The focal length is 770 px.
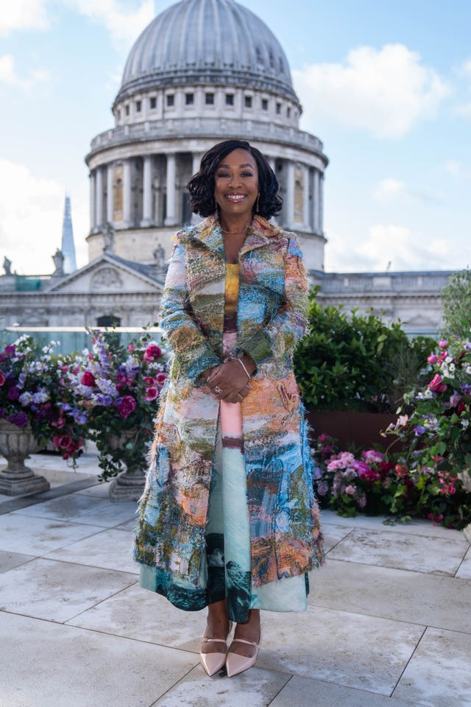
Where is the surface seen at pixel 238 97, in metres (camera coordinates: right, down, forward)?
(0.21, -20.88, 62.69)

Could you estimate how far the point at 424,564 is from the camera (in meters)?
5.25

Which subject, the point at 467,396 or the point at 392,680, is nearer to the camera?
the point at 392,680

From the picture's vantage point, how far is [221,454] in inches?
140

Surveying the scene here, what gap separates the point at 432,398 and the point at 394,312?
44108 millimetres

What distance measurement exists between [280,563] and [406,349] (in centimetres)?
425

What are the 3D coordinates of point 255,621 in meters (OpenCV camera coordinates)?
(0.09, 1.27, 3.65)

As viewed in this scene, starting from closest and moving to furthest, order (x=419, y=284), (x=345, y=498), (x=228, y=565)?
(x=228, y=565), (x=345, y=498), (x=419, y=284)

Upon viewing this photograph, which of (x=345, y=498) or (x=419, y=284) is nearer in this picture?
(x=345, y=498)

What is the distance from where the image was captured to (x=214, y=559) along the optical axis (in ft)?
11.9

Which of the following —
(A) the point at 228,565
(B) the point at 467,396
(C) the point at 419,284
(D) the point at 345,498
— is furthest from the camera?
(C) the point at 419,284

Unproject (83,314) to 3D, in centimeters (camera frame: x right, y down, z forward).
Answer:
(-995, -258, 5025)

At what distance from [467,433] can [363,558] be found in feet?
3.83

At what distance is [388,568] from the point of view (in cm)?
516

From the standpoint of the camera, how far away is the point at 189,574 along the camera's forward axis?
3.47 metres

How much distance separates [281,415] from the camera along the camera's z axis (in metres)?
3.55

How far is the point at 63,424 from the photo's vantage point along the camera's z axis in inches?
291

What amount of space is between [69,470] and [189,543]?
5.40 metres

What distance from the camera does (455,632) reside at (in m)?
4.08

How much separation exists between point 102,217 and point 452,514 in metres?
61.0

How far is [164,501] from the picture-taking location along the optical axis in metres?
3.61

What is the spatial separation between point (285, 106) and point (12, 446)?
62.5 metres

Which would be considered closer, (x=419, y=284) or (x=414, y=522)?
(x=414, y=522)
